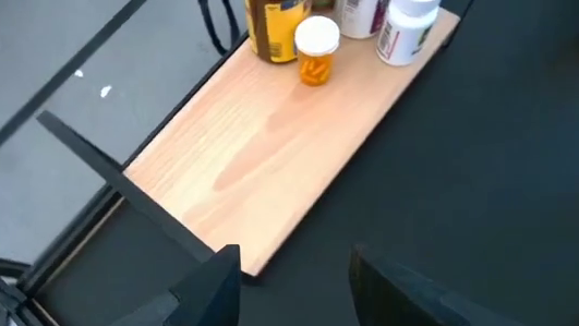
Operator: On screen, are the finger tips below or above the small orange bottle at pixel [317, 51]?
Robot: below
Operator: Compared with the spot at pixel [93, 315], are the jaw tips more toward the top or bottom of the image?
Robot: top
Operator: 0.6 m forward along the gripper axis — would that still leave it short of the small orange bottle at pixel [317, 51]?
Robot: nope
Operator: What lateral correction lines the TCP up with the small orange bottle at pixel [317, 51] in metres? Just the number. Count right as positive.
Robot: 0.045
